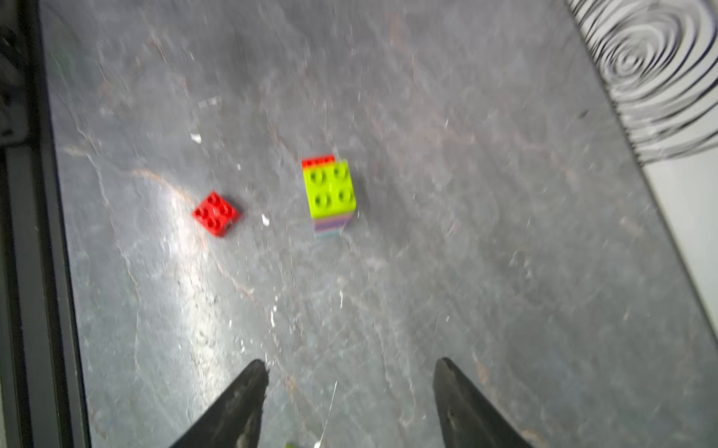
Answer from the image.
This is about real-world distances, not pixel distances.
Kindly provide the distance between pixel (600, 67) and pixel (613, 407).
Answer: 0.460 meters
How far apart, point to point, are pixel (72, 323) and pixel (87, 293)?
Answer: 0.027 meters
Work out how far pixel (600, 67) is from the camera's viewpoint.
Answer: 0.405 meters
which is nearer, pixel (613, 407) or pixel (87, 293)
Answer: pixel (87, 293)
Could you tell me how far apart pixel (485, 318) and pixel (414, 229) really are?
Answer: 0.127 meters
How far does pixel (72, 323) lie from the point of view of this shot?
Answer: 0.237 meters
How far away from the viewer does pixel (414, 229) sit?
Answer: 0.299 meters
